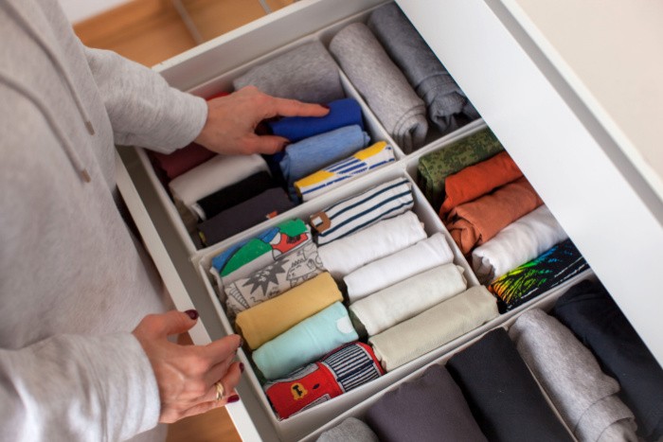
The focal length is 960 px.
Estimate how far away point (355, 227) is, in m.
1.380
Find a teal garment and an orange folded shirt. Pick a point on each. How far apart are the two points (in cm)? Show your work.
Teal garment: at (305, 342), depth ≈ 129.8 cm
Orange folded shirt: at (491, 214), depth ≈ 136.0 cm
Gap across the image ≈ 31.4 cm
Depth gap = 136.0 - 129.8 = 6.2 cm
Straight-line distance = √(gap across the image² + depth gap²) = √(31.4² + 6.2²) = 32.0 cm
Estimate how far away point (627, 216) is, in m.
1.058
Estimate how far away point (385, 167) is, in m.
1.392
